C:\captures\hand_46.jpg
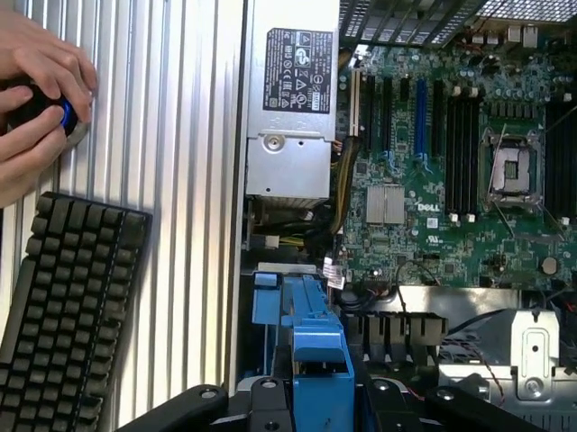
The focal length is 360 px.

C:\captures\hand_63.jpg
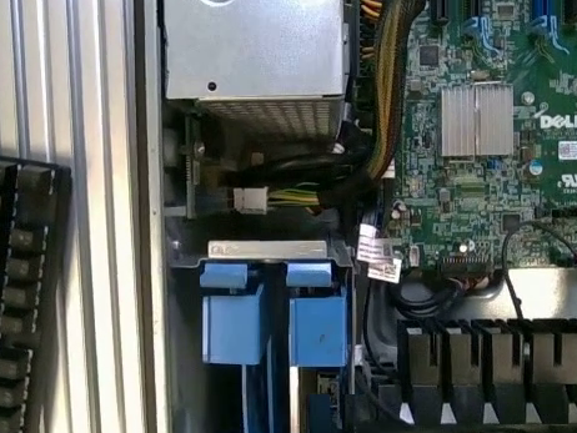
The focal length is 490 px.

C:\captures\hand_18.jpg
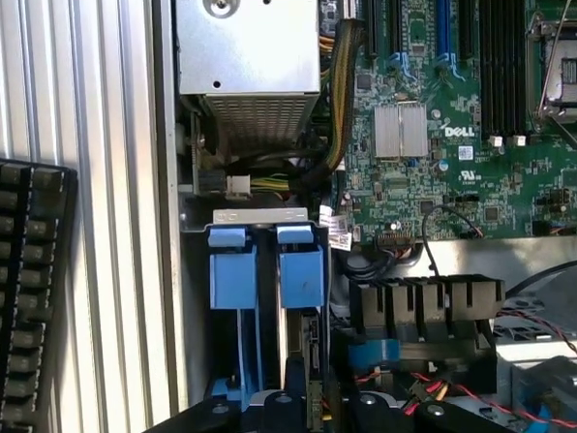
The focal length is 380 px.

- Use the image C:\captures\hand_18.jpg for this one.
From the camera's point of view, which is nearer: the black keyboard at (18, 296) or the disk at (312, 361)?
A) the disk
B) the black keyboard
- A) the disk
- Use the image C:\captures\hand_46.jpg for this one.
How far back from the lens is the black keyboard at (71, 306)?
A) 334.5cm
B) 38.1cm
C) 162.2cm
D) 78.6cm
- B) 38.1cm
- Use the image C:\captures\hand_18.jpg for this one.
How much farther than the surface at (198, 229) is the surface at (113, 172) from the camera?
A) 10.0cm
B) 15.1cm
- B) 15.1cm
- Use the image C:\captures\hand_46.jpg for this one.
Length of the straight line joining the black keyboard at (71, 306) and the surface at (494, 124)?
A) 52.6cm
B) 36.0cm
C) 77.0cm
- A) 52.6cm
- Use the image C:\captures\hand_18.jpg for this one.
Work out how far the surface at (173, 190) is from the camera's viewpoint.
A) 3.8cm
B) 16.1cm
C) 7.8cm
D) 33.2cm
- B) 16.1cm
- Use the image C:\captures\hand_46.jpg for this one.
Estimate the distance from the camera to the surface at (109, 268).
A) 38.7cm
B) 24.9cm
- A) 38.7cm
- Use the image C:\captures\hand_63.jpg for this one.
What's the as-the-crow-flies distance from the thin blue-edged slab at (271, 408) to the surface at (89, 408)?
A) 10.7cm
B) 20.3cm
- B) 20.3cm
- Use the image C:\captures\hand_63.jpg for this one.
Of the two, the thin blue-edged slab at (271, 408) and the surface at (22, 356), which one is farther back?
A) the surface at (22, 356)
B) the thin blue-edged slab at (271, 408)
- A) the surface at (22, 356)
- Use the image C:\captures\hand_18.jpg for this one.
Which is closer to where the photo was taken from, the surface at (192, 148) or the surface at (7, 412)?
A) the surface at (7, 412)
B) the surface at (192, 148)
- B) the surface at (192, 148)
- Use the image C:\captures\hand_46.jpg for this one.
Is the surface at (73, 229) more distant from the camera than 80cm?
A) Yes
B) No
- B) No
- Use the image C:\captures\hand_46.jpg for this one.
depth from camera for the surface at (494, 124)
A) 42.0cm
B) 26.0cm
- A) 42.0cm
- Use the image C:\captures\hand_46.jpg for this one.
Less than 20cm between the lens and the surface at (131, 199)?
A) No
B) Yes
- A) No
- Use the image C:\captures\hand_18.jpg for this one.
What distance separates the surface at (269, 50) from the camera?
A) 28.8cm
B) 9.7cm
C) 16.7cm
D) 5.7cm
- C) 16.7cm
